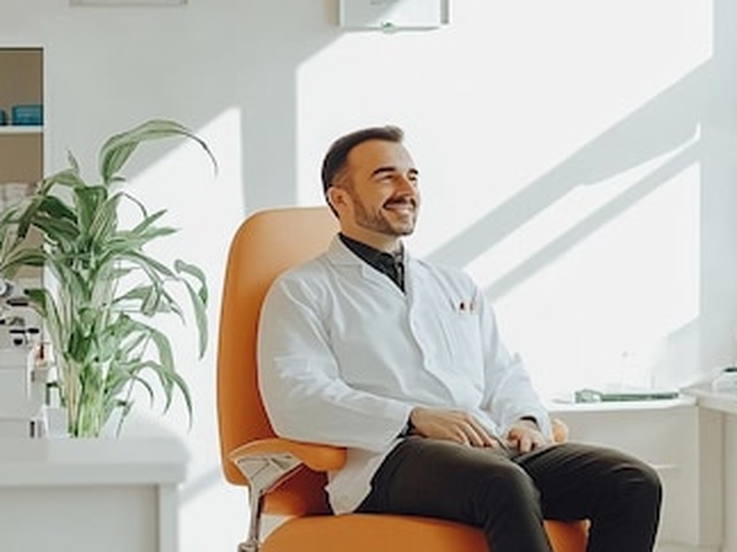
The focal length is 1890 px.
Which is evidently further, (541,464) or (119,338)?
(119,338)

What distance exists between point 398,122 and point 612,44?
2.32 ft

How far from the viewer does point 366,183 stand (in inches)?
164

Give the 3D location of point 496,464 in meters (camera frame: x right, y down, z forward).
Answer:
(0.24, 0.36, 3.62)

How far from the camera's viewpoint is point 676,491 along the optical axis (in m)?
5.75

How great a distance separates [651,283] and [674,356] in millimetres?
238

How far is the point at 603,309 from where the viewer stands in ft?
18.9

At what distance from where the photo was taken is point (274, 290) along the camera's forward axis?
402cm

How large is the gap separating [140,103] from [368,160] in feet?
4.97

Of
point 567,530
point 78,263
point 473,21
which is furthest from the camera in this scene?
point 473,21

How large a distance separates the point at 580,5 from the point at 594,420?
1.26 metres

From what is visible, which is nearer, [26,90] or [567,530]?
[567,530]

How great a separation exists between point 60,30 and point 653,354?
203cm

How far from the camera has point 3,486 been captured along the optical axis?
2.02 metres

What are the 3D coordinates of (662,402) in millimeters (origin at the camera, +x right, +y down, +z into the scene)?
(876, 377, 5629)

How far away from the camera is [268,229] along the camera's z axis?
4172 millimetres

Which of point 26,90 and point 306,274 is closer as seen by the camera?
point 306,274

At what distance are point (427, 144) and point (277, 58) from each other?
52 centimetres

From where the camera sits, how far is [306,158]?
5.57 meters

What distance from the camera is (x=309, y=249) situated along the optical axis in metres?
4.21

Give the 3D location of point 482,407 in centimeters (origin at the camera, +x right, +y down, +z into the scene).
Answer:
(26, 29, 423)

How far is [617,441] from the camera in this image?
5710 millimetres

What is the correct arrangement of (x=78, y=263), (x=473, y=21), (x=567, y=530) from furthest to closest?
(x=473, y=21), (x=78, y=263), (x=567, y=530)
